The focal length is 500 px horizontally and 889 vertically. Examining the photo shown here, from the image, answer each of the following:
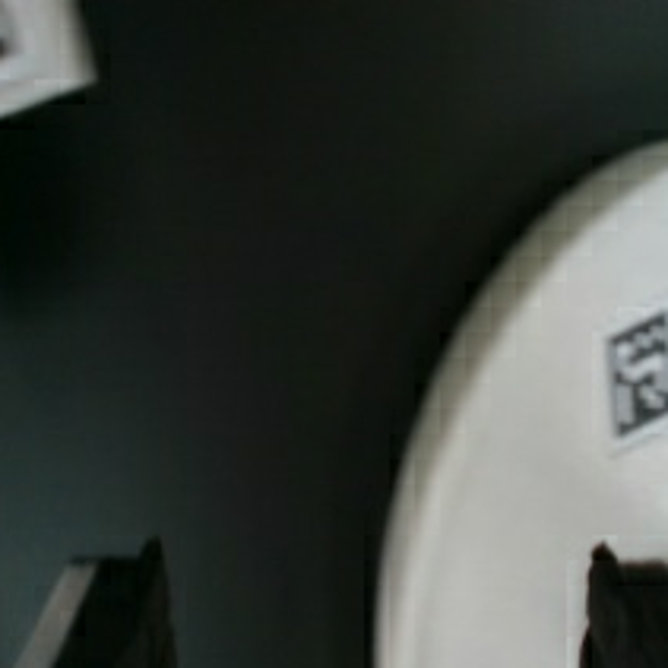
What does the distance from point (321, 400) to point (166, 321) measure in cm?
4.7

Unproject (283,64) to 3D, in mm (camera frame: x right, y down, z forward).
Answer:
(-14, -41, 135)

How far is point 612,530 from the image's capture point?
162mm

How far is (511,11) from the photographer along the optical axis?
136 mm

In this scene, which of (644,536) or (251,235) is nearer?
(251,235)

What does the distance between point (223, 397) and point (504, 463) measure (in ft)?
0.288

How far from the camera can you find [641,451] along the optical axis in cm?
15.8

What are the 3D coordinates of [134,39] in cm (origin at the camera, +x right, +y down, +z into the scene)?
(-5.2, -4.3, 13.2)

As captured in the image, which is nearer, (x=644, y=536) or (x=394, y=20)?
(x=394, y=20)

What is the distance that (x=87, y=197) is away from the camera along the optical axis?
0.139 meters

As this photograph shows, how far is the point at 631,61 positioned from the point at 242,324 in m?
0.119

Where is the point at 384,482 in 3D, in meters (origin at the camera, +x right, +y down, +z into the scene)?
(0.016, 0.027, 0.159)

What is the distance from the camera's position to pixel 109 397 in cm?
14.9

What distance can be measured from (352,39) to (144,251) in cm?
6.7

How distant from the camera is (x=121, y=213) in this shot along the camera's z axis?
0.140 metres

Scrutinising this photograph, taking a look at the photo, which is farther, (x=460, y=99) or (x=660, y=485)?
(x=660, y=485)

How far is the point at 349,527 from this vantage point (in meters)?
0.161

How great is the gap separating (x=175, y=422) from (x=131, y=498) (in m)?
0.020

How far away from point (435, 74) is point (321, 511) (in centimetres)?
8.2

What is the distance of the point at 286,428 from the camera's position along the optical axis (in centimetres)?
15.4

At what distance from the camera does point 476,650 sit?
168mm
